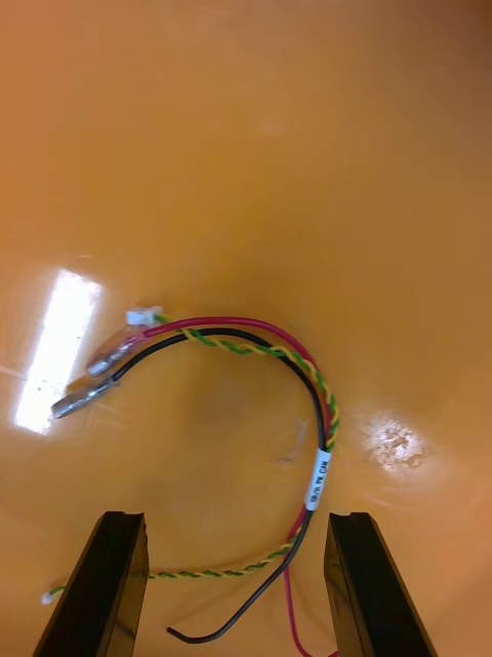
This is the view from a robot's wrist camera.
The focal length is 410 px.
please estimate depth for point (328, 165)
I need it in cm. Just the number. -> 9.8
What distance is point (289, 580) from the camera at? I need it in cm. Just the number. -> 15.8
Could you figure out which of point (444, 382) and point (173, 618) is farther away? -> point (173, 618)
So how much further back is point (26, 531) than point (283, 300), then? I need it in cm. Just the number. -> 3.4
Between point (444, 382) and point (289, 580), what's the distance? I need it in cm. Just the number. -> 9.9
